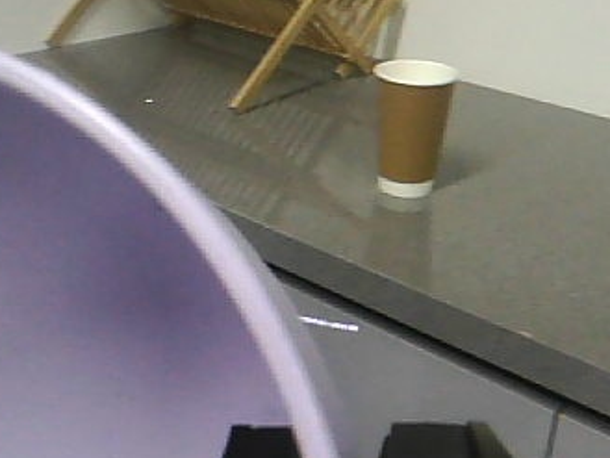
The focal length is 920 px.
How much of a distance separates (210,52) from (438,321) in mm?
807

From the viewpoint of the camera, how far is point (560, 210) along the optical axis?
0.979 m

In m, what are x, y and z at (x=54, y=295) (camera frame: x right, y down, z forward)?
(-0.043, 0.012, 0.161)

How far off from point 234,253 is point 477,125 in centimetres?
116.3

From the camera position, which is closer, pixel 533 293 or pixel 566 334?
pixel 566 334

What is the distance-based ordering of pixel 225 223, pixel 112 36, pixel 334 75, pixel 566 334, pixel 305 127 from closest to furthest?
pixel 225 223, pixel 566 334, pixel 305 127, pixel 334 75, pixel 112 36

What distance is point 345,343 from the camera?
0.891 metres

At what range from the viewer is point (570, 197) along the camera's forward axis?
1012mm

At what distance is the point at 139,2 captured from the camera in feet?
5.194

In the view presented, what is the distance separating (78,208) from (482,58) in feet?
4.379

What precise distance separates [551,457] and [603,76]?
2.310 ft

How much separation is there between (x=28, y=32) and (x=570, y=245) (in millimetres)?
946

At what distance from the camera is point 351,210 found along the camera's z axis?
95.7 cm

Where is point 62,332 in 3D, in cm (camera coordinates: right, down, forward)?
(-4.2, 1.8, 16.4)

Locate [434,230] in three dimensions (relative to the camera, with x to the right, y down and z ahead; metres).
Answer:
(0.131, 0.002, 0.919)

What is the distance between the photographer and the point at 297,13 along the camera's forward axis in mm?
1250

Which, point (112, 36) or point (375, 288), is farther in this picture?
point (112, 36)

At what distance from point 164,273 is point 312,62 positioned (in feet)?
4.380

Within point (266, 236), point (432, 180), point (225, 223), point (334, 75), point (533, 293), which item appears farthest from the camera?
point (334, 75)

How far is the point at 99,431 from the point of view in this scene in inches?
6.57

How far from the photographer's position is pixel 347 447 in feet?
0.316

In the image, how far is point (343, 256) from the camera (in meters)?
0.862

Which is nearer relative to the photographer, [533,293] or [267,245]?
[533,293]
